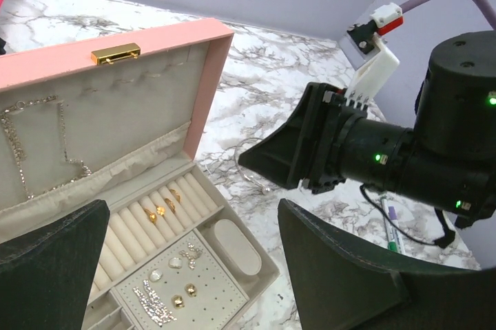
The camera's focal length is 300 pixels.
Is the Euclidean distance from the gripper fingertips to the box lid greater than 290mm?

No.

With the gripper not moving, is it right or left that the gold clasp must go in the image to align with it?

Right.

